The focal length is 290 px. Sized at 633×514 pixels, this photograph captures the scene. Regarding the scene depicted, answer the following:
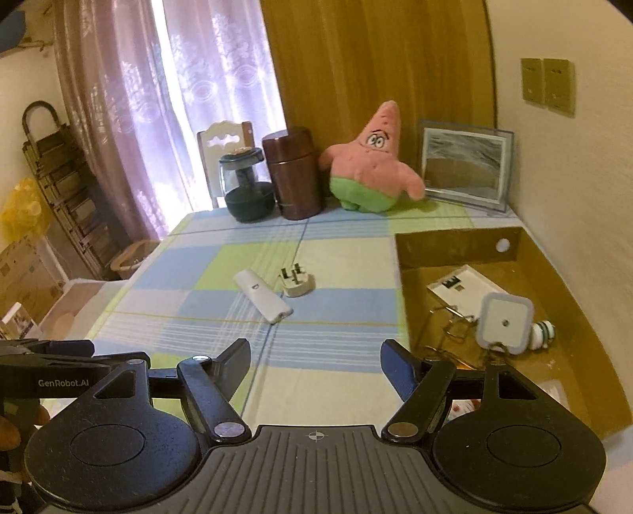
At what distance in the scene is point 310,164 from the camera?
24.14 inches

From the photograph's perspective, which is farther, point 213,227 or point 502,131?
point 213,227

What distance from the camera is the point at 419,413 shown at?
0.063 meters

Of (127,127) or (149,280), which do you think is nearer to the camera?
(149,280)

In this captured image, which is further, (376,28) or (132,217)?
(132,217)

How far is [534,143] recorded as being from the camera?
0.400 metres

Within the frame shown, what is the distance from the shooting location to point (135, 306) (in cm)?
49.9

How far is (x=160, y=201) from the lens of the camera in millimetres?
1787

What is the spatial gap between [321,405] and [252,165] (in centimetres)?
54.4

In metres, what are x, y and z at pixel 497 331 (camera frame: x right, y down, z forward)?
(0.205, 0.064, 0.282)

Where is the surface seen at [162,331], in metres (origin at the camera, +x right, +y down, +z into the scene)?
(-0.251, 0.096, 0.435)

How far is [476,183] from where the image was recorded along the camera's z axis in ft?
1.789

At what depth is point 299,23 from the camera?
478 millimetres

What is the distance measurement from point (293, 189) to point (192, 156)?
1.257 meters

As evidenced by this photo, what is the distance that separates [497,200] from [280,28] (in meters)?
0.606

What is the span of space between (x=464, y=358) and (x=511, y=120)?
521mm

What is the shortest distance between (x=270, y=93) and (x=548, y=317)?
1.574 metres

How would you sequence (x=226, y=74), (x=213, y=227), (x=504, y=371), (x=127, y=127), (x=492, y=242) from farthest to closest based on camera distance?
(x=127, y=127), (x=226, y=74), (x=213, y=227), (x=492, y=242), (x=504, y=371)

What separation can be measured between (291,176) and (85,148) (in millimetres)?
2108

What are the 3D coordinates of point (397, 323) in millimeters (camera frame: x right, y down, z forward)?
(108, 65, 374)

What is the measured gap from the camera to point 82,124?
147.1cm

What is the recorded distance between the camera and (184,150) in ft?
5.048

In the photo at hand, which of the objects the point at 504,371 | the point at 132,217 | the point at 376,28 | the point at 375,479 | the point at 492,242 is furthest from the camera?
the point at 132,217
